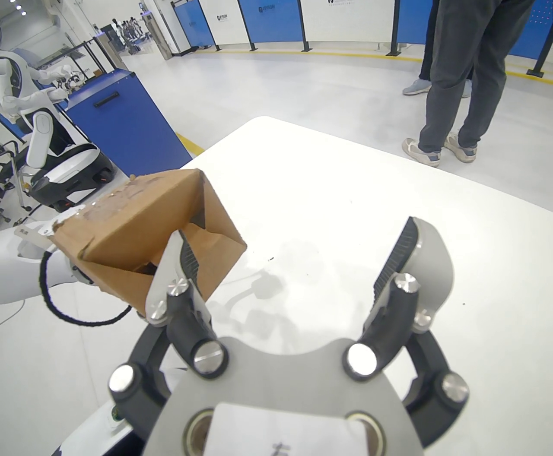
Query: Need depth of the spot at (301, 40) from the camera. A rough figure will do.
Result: around 11 feet
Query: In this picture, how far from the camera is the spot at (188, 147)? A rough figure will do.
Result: around 7 feet
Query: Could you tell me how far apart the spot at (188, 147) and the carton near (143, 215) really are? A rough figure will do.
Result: around 8 feet
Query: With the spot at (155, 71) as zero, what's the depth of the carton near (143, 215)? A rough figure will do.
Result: around -16 feet
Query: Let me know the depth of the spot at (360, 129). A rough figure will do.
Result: around 6 feet
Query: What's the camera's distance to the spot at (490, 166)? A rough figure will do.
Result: around 4 feet
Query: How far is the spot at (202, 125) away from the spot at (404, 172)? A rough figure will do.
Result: around 9 feet
